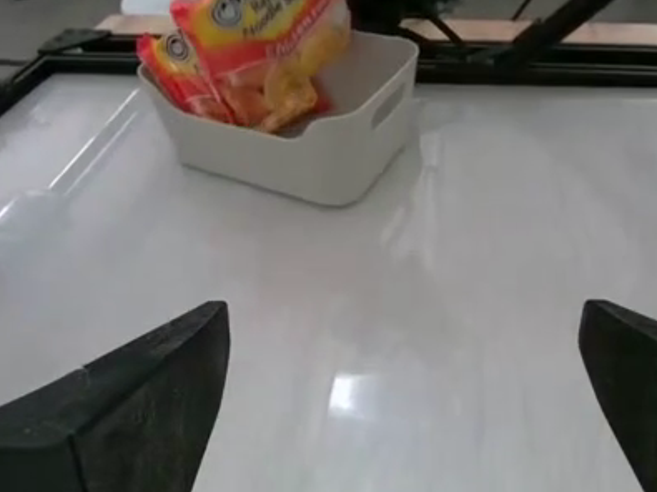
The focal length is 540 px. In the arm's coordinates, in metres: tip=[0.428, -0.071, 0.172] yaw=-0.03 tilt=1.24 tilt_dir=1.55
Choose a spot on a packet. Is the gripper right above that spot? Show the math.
Packet: at (265, 35)
Where the gripper would land: below the picture
Error right in the picture ≈ -0.077 m
Error up in the picture ≈ 0.302 m
Picture right, in the arm's axes = (cos(yaw), sin(yaw)) = (cos(-0.03), sin(-0.03)) = (1.000, -0.030)
Picture up, in the arm's axes = (-sin(yaw), cos(yaw)) = (0.030, 1.000)
Move = error right × picture right + error up × picture up = -0.077 × (1.000, -0.030) + 0.302 × (0.030, 1.000) = (-0.068, 0.304) m
Goal = tip + move = (0.428, -0.071) + (-0.068, 0.304) = (0.360, 0.233) m
Length of the move = √((-0.068)² + 0.304²) = 0.312 m
Lined up (within 0.02 m)? 0.312 ≥ 0.02, so no
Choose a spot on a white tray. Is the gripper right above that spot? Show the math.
White tray: at (320, 165)
Where the gripper would land: below the picture
Error right in the picture ≈ -0.041 m
Error up in the picture ≈ 0.254 m
Picture right, in the arm's axes = (cos(yaw), sin(yaw)) = (cos(-0.03), sin(-0.03)) = (1.000, -0.030)
Picture up, in the arm's axes = (-sin(yaw), cos(yaw)) = (0.030, 1.000)
Move = error right × picture right + error up × picture up = -0.041 × (1.000, -0.030) + 0.254 × (0.030, 1.000) = (-0.033, 0.255) m
Goal = tip + move = (0.428, -0.071) + (-0.033, 0.255) = (0.395, 0.184) m
Length of the move = √((-0.033)² + 0.255²) = 0.257 m
Lined up (within 0.02 m)? 0.257 ≥ 0.02, so no
